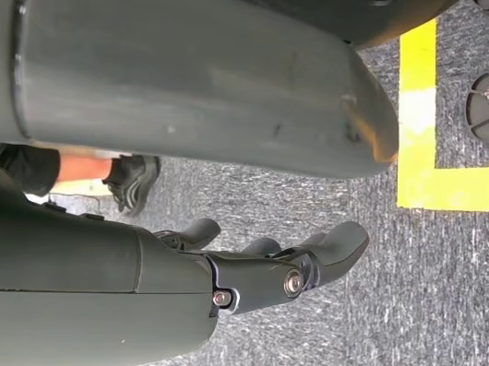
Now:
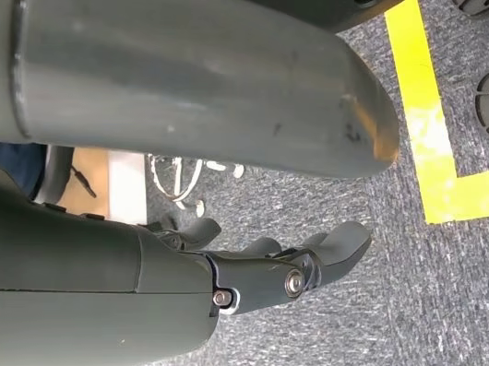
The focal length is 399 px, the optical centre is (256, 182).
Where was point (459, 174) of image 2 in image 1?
[437, 166]
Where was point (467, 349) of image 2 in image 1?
[408, 324]
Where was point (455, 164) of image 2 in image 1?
[435, 155]
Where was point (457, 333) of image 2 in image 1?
[402, 309]
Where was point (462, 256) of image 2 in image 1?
[423, 242]
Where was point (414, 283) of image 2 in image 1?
[374, 258]
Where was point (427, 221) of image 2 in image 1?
[398, 204]
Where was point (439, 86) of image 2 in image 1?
[437, 75]
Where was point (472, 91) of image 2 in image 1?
[467, 87]
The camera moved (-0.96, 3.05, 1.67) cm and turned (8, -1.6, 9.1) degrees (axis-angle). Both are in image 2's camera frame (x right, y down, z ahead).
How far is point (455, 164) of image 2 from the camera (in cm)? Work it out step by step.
Same point in image 1: (435, 155)
Lens distortion: small
Corrected for the turn = (435, 155) rotated by (-8, 1.6, -9.1) degrees = (445, 181)
Shift in y = 181 - 164 = 17 px
Pixels from centre = 181 - 182 = -1 px
Depth = (focal length × move down - pixels from centre × move ahead) / shift = (399 × 3.05 - (-1) × 1.67) / 17 = (1216.95 - (-1.67)) / 17 = 1218.62 / 17 = 71.7 cm
